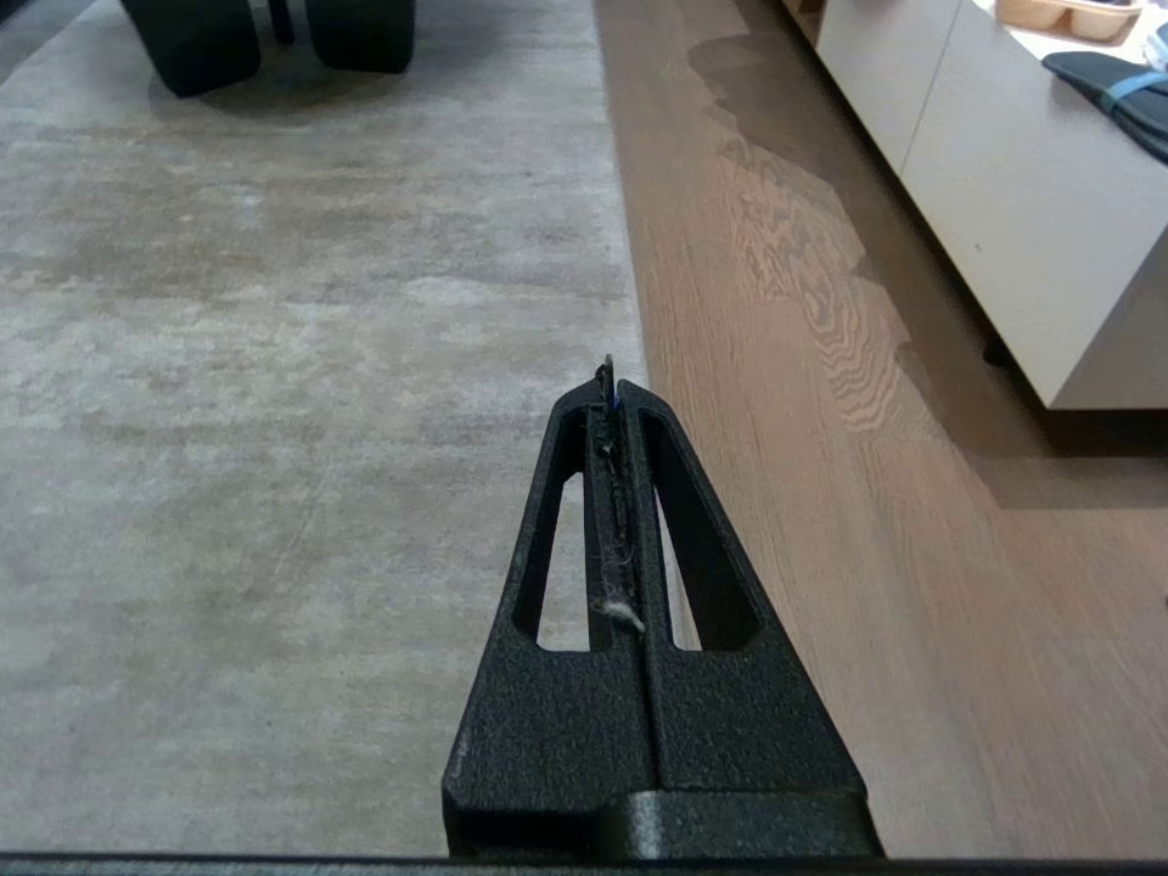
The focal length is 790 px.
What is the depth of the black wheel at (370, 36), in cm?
187.2
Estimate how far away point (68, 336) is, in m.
1.207
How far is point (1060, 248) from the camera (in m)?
0.926
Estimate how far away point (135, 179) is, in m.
1.524
